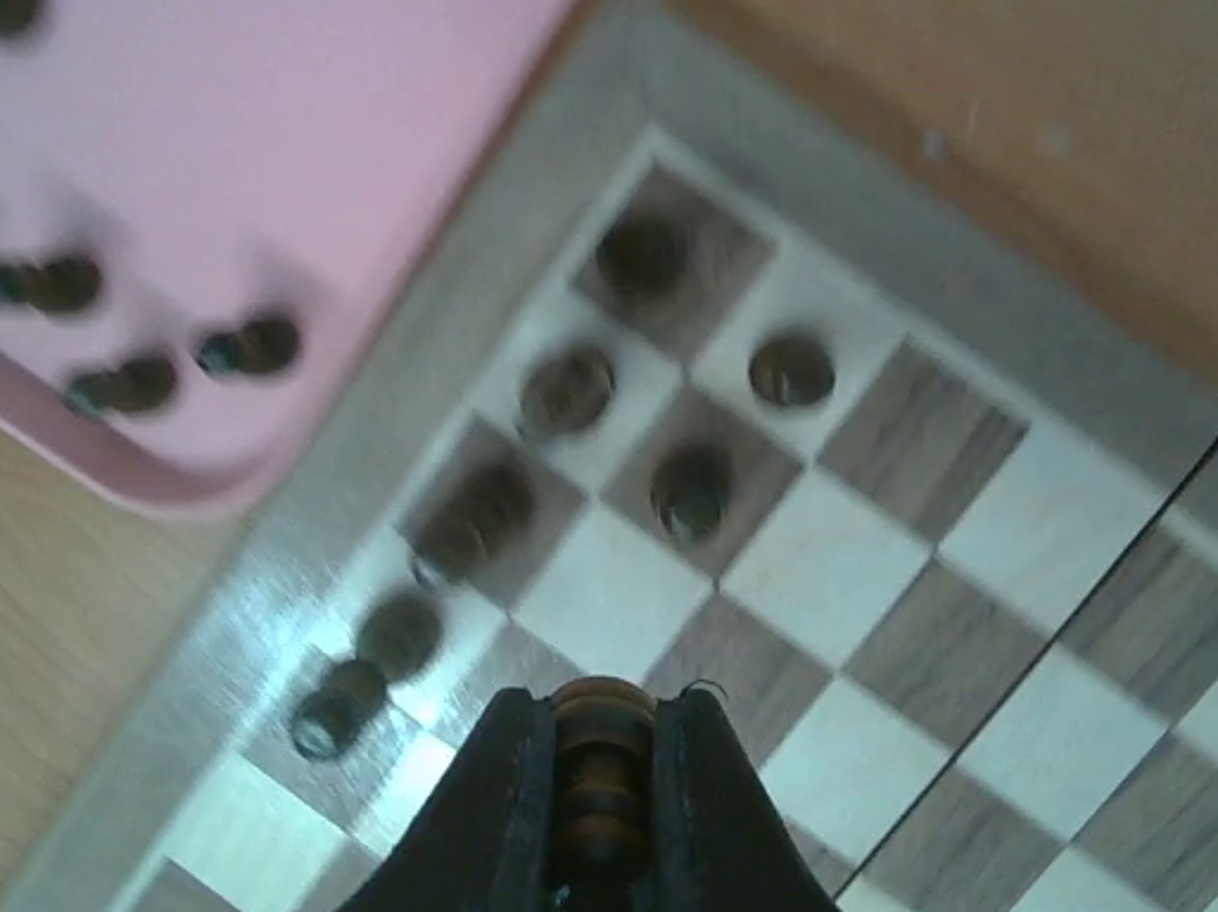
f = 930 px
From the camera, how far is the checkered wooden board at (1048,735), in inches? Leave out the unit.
7.2
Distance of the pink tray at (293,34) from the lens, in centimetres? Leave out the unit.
20.4
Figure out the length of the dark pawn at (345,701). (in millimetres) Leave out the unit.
18
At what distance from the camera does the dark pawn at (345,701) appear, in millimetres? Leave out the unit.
149
